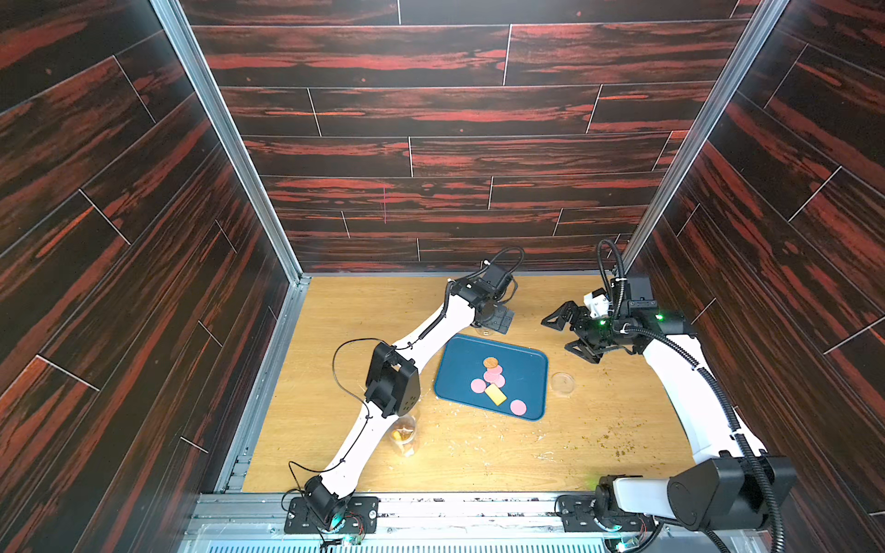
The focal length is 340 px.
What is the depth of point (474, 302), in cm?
68.4
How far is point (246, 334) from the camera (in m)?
0.961
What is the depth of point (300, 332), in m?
1.075
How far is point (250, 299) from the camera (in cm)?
97.2
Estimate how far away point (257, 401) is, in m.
0.964
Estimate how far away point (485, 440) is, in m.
0.861
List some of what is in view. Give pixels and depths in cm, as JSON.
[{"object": "clear jar lid", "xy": [563, 384], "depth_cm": 95.6}]
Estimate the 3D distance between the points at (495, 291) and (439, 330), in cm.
18.6
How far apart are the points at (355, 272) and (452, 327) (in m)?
0.709
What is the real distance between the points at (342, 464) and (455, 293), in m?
0.397
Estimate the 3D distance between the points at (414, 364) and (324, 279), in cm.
75.1
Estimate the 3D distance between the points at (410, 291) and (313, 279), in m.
0.364
